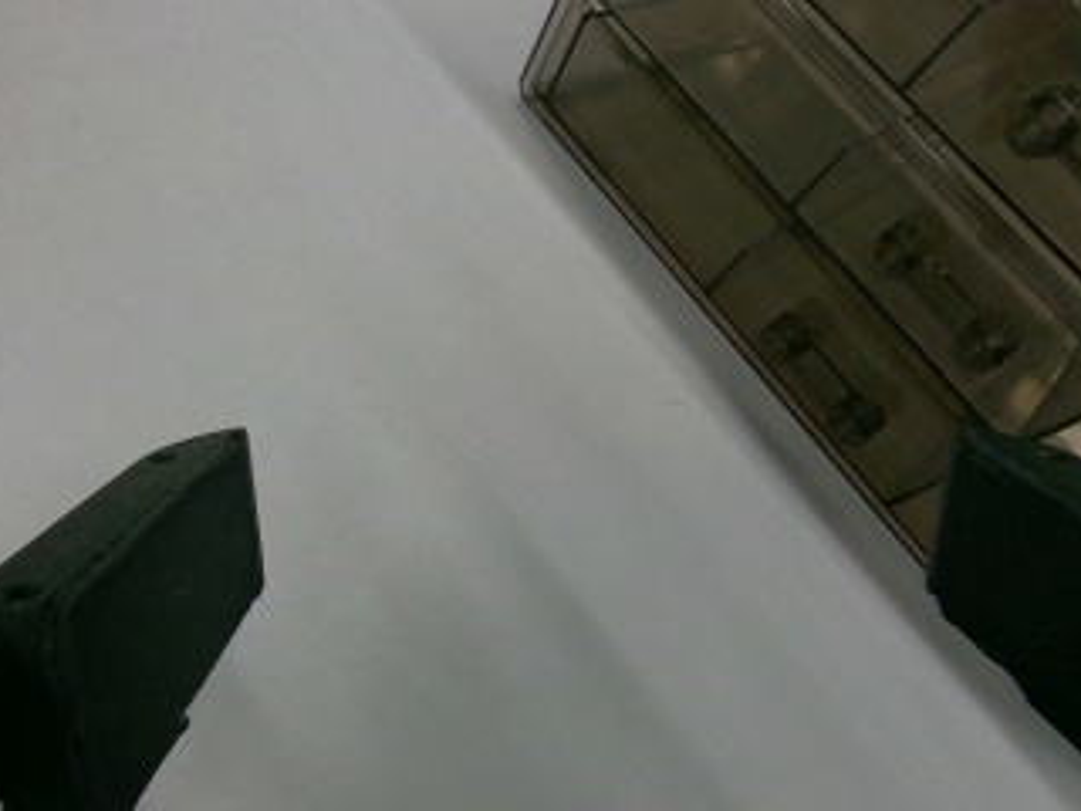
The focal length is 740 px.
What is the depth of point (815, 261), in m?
0.17
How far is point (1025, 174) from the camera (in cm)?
13.4
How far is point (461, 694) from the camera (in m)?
0.13
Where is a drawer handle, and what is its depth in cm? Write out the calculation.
Pixel: (984, 329)
Edges: (881, 232), (1003, 359)
Size in pixels = sqrt((1003 - 881)**2 + (359 - 232)**2) = 176 px
Real size ~ 3.4 cm
Distance = focal length * real size / size in pixels = 740 * 3.4 / 176 = 14.3 cm
